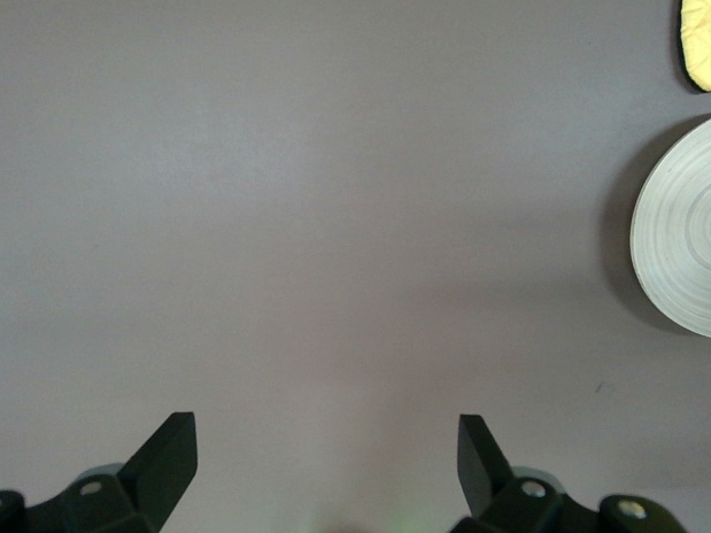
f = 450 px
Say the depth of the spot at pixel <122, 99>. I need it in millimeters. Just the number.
592
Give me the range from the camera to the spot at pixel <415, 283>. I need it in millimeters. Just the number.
625
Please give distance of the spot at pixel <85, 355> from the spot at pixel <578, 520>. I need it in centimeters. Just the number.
73.1
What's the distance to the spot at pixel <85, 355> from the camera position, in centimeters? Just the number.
66.5
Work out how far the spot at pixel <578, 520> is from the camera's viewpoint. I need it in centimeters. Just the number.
10.0
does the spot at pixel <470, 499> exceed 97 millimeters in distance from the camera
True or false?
true
